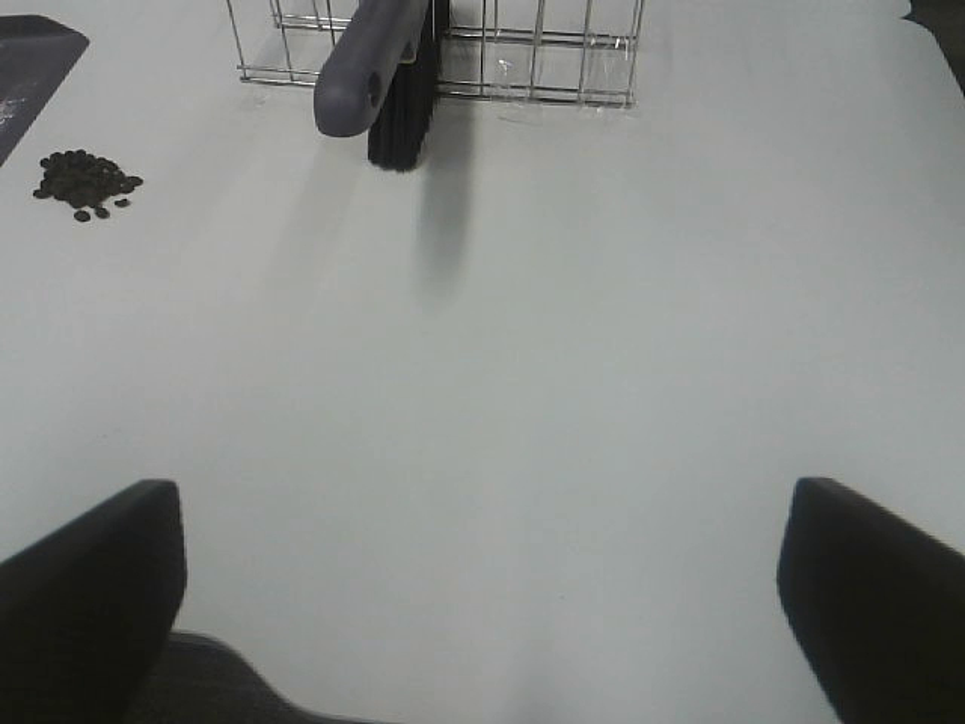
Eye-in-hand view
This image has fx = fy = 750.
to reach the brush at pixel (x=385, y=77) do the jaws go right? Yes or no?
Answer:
no
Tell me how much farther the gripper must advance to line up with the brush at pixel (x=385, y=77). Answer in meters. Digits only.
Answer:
0.295
